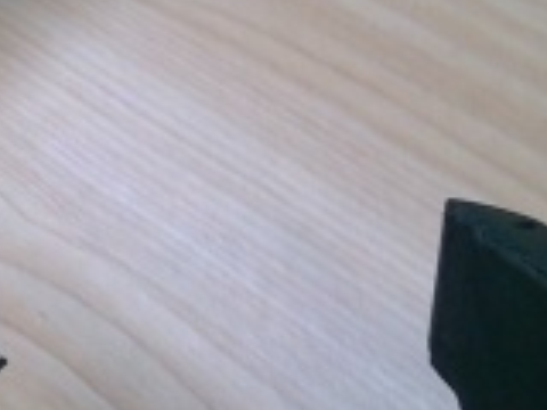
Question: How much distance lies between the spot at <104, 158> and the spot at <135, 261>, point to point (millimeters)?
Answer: 31 millimeters

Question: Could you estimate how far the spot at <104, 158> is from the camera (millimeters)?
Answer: 188 millimeters

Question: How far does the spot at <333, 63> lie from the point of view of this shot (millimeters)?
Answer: 217 millimeters

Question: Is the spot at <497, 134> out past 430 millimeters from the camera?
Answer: no

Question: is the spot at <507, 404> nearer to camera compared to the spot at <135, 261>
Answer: yes

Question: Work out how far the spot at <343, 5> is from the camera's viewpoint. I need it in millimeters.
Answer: 231 millimeters

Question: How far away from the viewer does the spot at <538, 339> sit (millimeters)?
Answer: 84 millimeters

